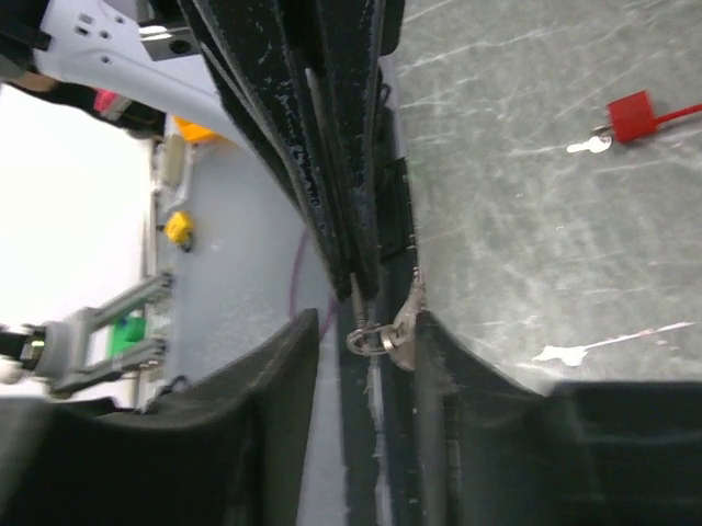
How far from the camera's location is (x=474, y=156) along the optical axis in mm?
483

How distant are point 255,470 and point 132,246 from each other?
9.280 feet

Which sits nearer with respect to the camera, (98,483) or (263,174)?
(98,483)

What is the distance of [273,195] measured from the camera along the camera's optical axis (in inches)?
27.94

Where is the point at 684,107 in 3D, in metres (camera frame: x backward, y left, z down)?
(-0.353, -0.264, -0.123)

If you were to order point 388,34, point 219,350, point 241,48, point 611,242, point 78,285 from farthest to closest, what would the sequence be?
1. point 78,285
2. point 219,350
3. point 611,242
4. point 388,34
5. point 241,48

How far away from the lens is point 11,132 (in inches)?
94.13

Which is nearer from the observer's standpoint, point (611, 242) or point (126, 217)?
point (611, 242)

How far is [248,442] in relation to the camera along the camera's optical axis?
77 millimetres

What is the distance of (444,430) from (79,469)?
0.054 metres

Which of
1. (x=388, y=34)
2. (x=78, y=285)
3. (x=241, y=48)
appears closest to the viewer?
(x=241, y=48)

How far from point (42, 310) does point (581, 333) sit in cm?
256.8

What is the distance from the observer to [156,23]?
141mm

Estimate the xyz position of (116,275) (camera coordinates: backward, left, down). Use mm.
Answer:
(-2571, 1217, 65)

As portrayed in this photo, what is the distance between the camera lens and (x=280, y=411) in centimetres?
9.9

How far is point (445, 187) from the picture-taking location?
497 mm

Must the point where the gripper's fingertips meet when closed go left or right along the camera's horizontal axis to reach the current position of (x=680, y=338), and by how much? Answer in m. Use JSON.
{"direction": "right", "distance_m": 0.226}

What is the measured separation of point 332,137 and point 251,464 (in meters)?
0.069

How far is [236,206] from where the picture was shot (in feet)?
2.541

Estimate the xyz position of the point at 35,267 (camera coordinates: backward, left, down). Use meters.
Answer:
(-2.346, 1.485, 0.023)

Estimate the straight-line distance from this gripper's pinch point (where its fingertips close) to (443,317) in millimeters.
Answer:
321

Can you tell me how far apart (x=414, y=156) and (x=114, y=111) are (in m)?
1.111

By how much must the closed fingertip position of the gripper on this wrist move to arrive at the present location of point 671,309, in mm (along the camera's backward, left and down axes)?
(-175, -226, 16)

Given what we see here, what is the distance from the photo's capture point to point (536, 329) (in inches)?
15.31

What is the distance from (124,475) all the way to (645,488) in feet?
0.149

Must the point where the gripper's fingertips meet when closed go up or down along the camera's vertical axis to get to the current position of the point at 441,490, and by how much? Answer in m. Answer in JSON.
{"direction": "down", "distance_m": 0.024}

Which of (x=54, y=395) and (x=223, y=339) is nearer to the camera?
(x=223, y=339)
